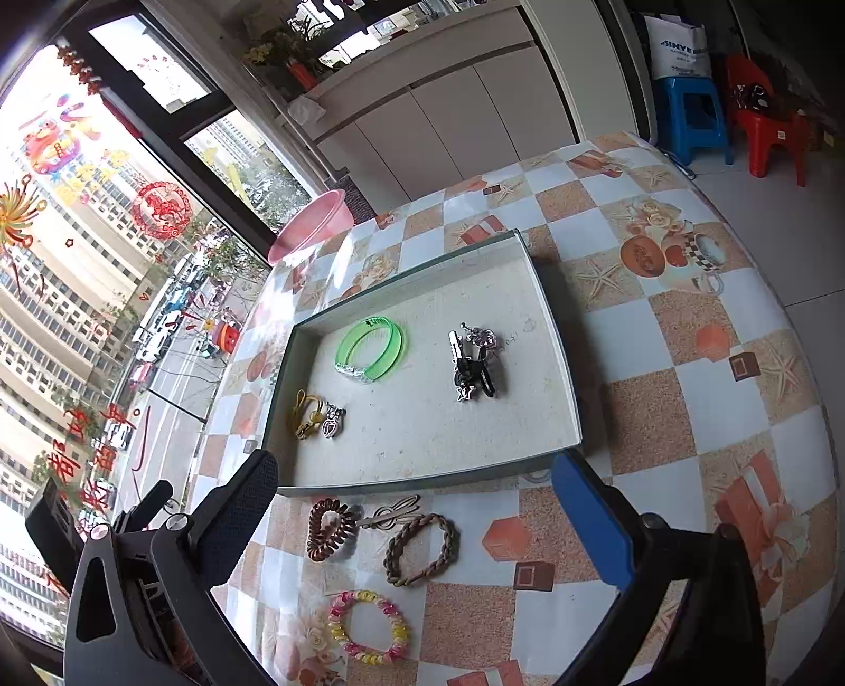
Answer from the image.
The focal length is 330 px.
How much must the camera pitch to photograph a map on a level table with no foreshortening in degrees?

46

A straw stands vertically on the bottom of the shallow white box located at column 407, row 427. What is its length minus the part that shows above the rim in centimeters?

3

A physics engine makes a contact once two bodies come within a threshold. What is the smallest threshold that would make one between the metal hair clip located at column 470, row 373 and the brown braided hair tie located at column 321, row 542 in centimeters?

13

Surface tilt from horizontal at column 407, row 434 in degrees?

1

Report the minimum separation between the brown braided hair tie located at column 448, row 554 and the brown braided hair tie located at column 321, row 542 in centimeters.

4

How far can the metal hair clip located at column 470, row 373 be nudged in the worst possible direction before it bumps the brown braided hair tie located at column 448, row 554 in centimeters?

9

